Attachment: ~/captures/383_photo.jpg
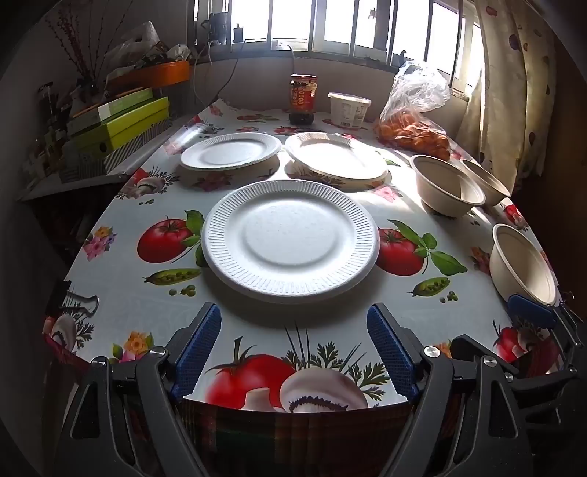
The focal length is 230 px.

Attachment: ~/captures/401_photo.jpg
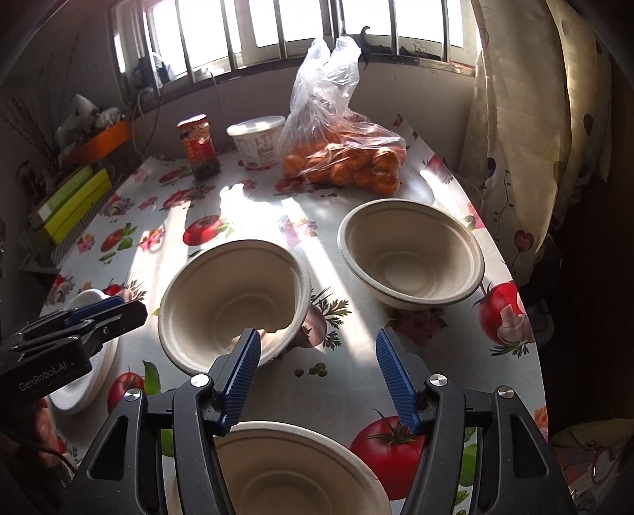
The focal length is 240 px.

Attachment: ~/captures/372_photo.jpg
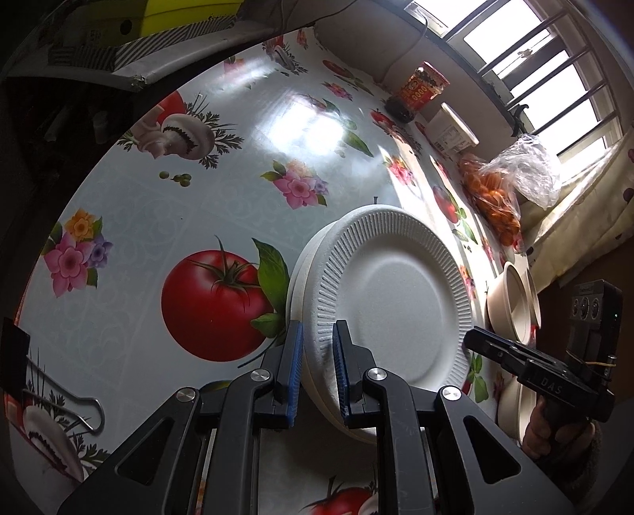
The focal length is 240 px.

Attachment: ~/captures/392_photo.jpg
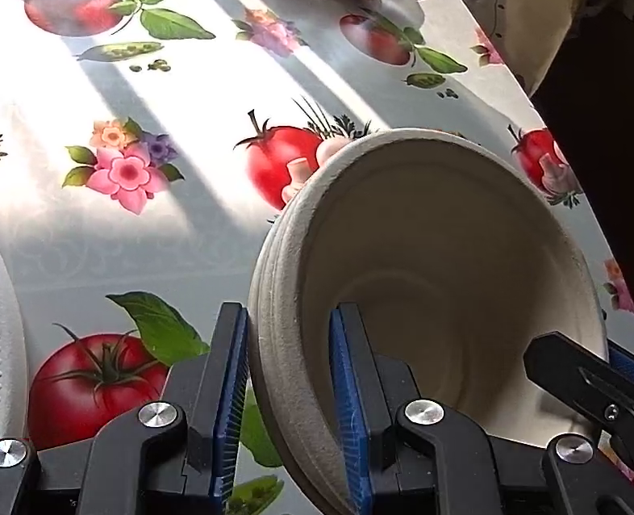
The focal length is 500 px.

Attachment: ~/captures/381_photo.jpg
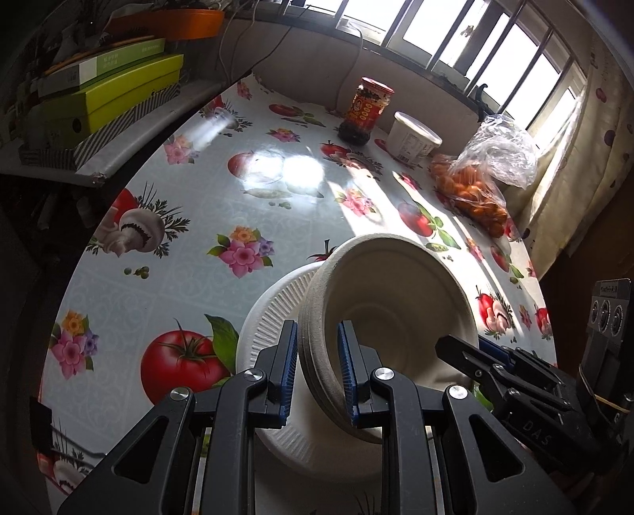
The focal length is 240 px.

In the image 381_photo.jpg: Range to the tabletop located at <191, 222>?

Approximately 21.4 cm.

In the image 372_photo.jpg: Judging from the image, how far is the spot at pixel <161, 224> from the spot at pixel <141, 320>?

Approximately 6.2 cm.

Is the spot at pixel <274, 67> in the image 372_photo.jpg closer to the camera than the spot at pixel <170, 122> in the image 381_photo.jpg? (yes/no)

Yes.

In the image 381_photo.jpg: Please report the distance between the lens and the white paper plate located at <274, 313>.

Approximately 16.4 cm.

